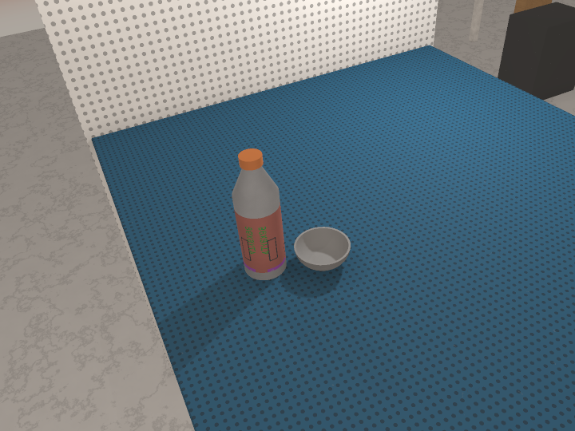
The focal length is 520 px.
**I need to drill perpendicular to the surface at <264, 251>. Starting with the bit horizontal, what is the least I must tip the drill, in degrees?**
0

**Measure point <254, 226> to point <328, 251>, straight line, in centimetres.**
14.6

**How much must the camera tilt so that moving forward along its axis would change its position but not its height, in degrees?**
39

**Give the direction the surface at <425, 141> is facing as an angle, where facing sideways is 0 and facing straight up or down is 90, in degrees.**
90

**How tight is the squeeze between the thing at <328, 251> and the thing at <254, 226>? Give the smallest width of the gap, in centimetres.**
1.3

